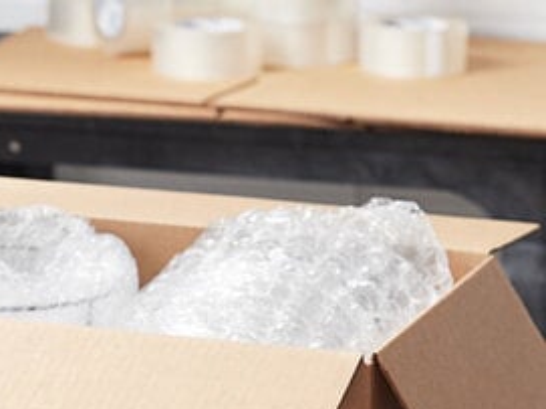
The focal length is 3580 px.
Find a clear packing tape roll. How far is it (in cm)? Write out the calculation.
Position in the image: (414, 47)
Opposite edges: (359, 47), (466, 47)
Size in the image = 466 − 359 = 107 px
True size ≈ 11.0 cm
Depth = focal length × true size ÷ size in the image = 3580 × 11.0 ÷ 107 = 368.0 cm
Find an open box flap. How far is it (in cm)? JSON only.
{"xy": [43, 385], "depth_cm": 234.3}
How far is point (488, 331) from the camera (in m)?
2.458
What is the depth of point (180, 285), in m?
2.536
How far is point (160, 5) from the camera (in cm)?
387.6
